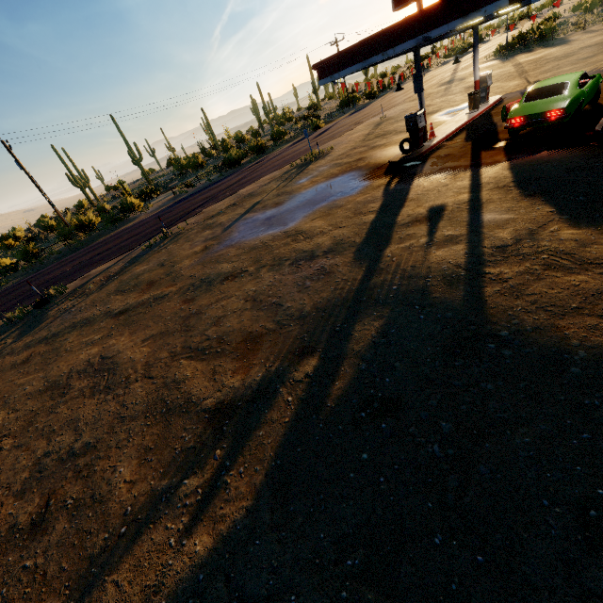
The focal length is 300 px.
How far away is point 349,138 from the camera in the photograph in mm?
22953

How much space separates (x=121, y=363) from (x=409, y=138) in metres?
14.4

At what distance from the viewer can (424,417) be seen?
13.3ft

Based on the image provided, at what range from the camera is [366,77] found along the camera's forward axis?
58219mm

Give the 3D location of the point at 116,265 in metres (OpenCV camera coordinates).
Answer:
(-9.47, -1.85, 15.41)

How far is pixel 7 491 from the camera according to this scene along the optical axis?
18.1ft

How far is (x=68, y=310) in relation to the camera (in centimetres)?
1237

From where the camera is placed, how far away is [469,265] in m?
6.25

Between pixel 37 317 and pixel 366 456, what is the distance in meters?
14.9

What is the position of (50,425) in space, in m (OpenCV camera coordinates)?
(-5.54, 2.74, 6.66)

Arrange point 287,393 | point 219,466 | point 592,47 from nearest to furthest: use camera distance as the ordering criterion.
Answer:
point 219,466 < point 287,393 < point 592,47

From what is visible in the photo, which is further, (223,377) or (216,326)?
(216,326)

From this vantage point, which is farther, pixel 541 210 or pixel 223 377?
pixel 541 210

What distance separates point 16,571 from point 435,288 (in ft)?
26.3

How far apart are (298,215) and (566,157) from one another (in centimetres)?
878

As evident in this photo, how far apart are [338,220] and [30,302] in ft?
50.2

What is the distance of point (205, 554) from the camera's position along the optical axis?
3600 millimetres

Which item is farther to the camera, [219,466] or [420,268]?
[420,268]

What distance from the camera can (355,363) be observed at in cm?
523

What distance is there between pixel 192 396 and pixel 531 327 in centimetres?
599

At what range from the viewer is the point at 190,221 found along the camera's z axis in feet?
58.2

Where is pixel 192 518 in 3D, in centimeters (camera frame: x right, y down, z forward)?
(-145, 290, 403)

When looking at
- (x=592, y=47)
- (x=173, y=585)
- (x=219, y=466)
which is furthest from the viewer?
(x=592, y=47)
